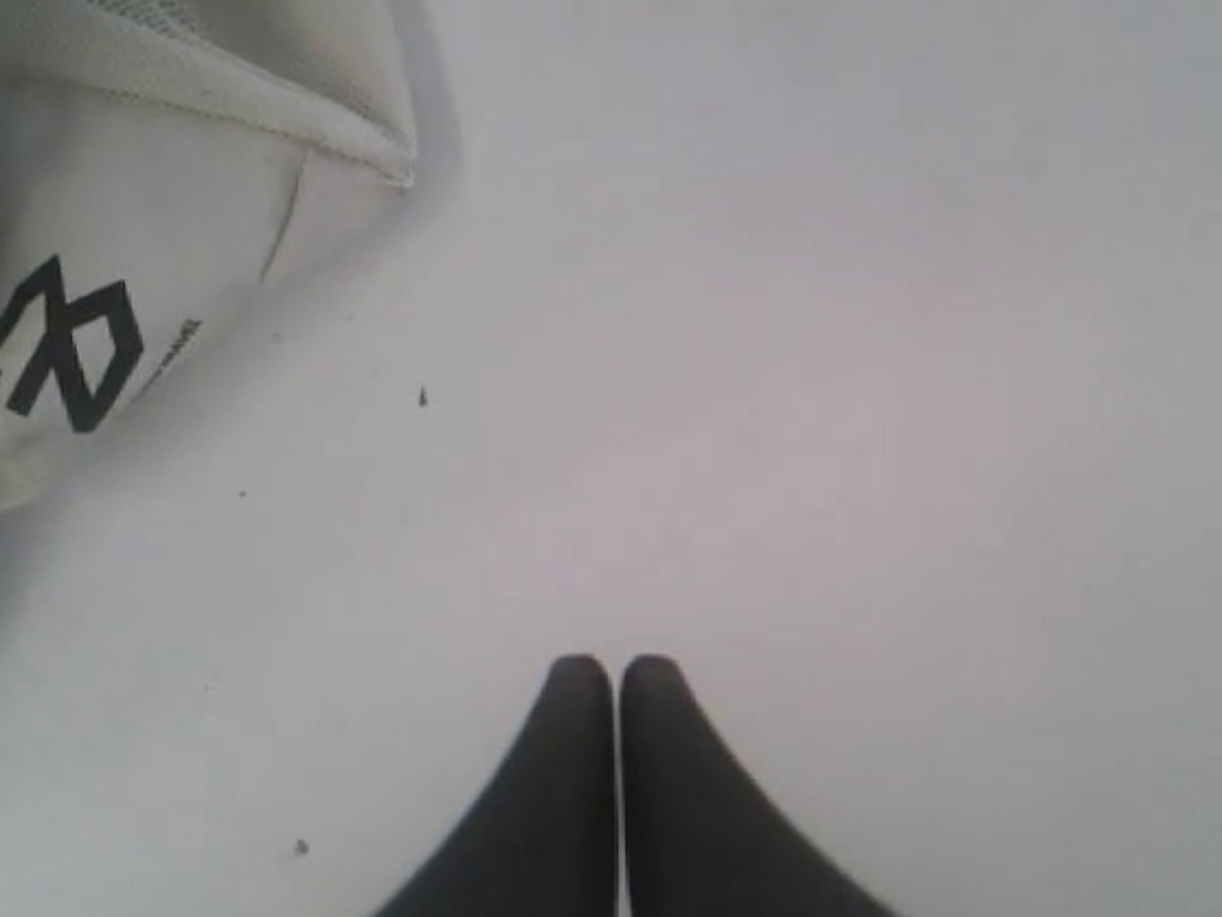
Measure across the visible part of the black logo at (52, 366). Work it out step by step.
Physical size ≈ 3.3 cm
Endpoints: (23, 415), (100, 287)
Size in pixels = √((100 − 23)² + (415 − 287)²) = 149 px
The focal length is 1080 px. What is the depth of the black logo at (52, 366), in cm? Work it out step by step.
Depth = focal length × physical size ÷ size in pixels = 1080 × 3.3 ÷ 149 = 23.9 cm
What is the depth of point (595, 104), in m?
0.28
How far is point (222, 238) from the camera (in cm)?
25.2
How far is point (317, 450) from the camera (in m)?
0.29
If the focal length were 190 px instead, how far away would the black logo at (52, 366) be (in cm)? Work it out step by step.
Depth = focal length × physical size ÷ size in pixels = 190 × 3.3 ÷ 149 = 4.2 cm
